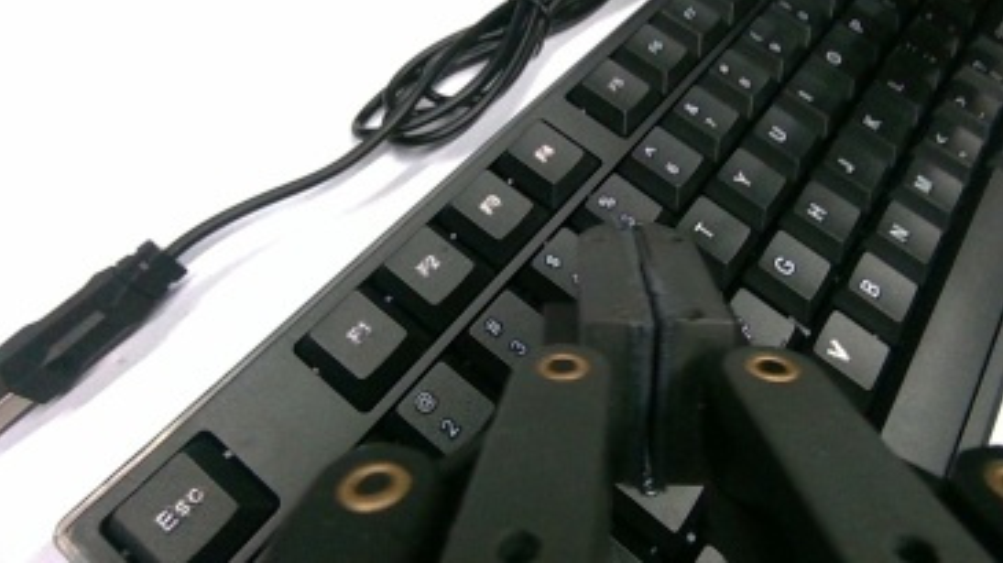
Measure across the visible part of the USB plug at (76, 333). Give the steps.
Physical span ≈ 1.3 cm
Edges: (58, 309), (95, 360)
Span in the image = √((95 - 58)² + (360 - 309)²) = 63 px
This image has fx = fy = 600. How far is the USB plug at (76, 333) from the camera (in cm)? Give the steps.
Distance from the camera = focal length × physical span / span in the image = 600 × 1.3 / 63 = 12.4 cm
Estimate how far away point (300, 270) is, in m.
0.140
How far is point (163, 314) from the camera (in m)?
0.131
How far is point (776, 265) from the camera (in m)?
0.134
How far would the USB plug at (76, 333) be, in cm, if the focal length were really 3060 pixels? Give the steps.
Distance from the camera = focal length × physical span / span in the image = 3060 × 1.3 / 63 = 63.1 cm
